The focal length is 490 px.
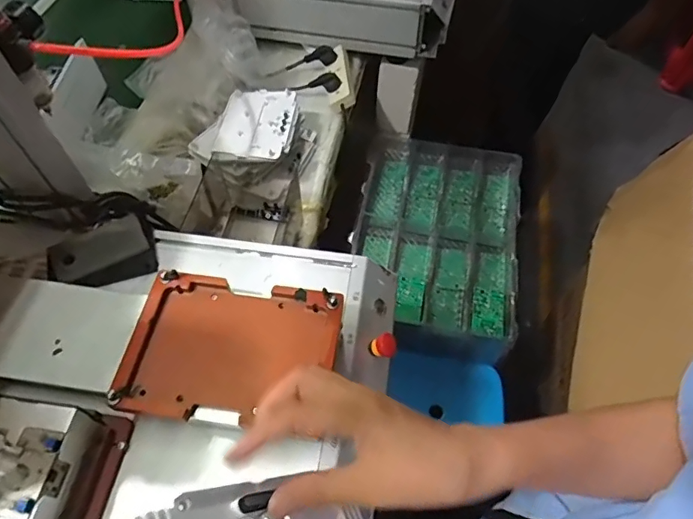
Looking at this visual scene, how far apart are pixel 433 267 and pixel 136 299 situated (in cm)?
63.0

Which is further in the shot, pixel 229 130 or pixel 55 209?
pixel 229 130

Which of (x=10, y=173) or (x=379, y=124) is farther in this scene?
(x=379, y=124)

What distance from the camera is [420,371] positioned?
1007 mm

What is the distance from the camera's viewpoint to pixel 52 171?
0.604 metres

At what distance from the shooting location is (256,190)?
87.6cm

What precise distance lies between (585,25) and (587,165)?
2.558ft

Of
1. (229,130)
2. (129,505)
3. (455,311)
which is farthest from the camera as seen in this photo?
(455,311)

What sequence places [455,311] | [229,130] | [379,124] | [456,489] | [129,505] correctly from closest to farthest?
[456,489] < [129,505] < [229,130] < [455,311] < [379,124]

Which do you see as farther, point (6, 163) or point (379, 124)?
point (379, 124)

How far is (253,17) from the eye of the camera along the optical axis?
1.020 metres

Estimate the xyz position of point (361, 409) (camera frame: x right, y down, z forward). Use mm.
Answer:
(9, 92, 299)

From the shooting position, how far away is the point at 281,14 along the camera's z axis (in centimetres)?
100.6

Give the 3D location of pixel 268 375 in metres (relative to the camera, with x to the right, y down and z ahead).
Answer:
(-0.083, 0.124, 0.523)

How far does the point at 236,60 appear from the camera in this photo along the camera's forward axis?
934mm

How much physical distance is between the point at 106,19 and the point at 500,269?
1131mm

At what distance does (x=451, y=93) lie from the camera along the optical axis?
1565 mm

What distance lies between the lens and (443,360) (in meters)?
1.011

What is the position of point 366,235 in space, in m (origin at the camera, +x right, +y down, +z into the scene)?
(0.043, -0.052, 1.066)

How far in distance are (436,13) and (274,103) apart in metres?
0.351

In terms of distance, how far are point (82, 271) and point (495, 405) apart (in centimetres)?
79.2

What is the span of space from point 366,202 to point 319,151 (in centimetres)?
20.4

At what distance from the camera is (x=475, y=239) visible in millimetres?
1060
